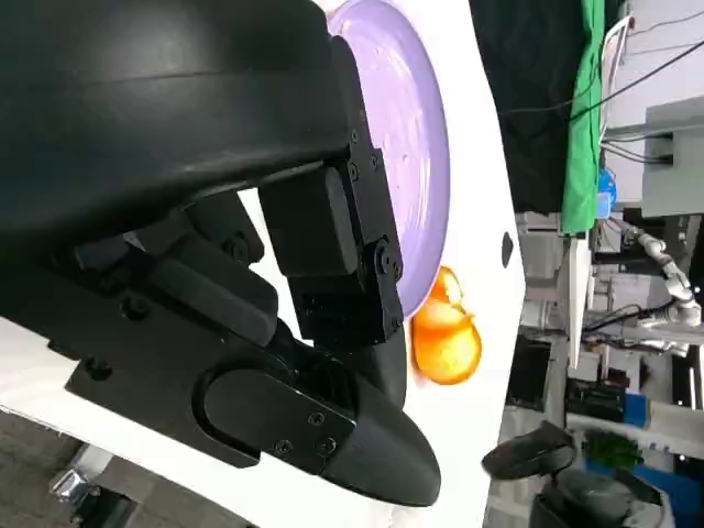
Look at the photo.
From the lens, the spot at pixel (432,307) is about 350mm away.
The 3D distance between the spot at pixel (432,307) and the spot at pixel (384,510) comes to 169mm.
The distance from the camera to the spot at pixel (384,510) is 345mm.
